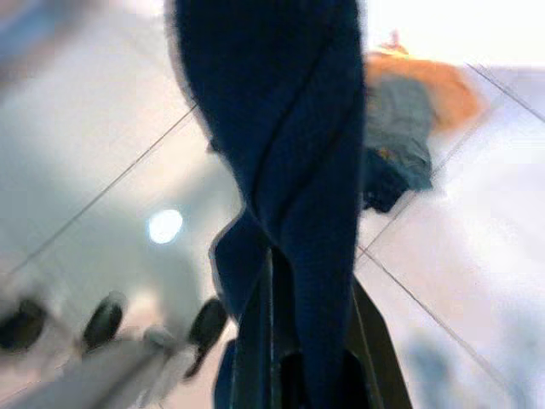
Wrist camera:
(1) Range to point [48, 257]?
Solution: 80.5 centimeters
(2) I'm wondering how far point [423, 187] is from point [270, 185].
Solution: 78.1 centimeters
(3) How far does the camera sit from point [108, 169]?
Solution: 83.7 centimeters
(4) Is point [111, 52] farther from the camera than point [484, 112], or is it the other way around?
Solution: point [111, 52]
